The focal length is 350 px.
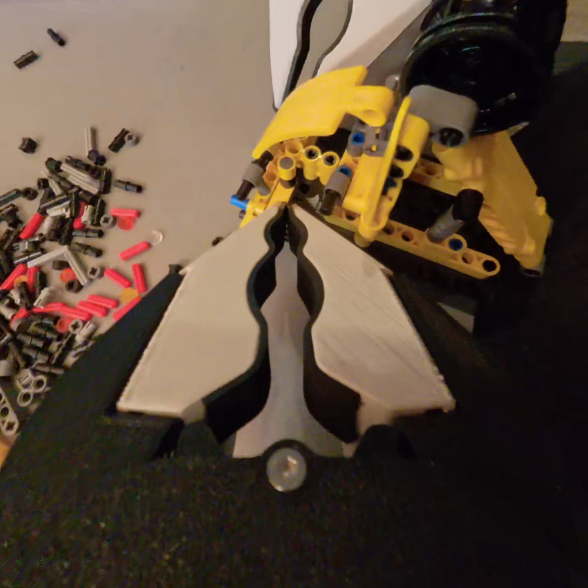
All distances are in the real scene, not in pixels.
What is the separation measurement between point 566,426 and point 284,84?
0.164 meters

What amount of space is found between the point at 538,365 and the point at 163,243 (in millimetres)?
179

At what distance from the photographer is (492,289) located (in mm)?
154

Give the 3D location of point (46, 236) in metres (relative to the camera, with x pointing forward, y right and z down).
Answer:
(0.192, -0.138, -0.034)

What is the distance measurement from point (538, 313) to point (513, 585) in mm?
122

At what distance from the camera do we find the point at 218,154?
19.8 cm

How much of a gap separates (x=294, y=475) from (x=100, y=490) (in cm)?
2.7

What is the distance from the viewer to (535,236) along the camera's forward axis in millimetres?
131

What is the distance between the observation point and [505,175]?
0.380 ft

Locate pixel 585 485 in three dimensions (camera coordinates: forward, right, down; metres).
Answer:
(0.123, 0.092, 0.058)

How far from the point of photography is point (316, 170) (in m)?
0.121

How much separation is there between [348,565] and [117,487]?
0.106 feet

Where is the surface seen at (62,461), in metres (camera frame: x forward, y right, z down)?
(0.060, -0.037, 0.026)

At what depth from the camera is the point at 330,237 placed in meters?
0.110

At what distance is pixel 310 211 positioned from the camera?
137mm

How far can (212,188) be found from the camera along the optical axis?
19.4 centimetres

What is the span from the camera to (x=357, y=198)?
0.116 m
